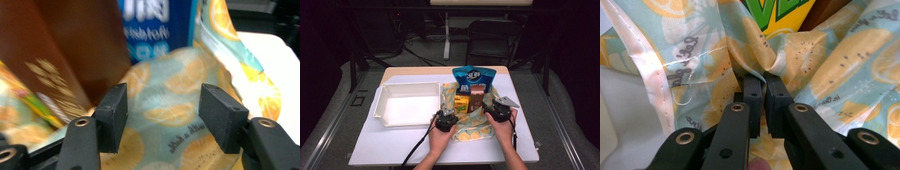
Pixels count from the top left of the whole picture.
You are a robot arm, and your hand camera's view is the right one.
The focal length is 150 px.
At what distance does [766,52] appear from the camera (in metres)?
0.096

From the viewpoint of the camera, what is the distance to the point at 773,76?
0.104 meters

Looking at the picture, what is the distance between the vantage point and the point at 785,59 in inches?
3.99

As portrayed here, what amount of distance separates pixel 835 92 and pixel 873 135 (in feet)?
0.180

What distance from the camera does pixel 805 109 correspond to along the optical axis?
75 millimetres

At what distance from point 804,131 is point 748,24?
6.4cm

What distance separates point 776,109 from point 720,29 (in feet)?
0.181

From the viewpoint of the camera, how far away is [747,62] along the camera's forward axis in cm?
10.3

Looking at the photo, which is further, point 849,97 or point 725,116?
point 849,97

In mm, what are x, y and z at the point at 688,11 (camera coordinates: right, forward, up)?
(-30, 76, 36)

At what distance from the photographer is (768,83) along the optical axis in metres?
0.095

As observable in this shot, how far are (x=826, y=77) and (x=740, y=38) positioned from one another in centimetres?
6.5

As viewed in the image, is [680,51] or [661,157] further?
[680,51]

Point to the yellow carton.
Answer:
(780, 12)

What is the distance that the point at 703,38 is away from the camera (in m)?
0.083

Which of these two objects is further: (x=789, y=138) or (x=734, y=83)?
(x=734, y=83)

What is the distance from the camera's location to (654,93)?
0.265ft

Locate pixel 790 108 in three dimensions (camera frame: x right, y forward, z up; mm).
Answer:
(20, 75, -12)
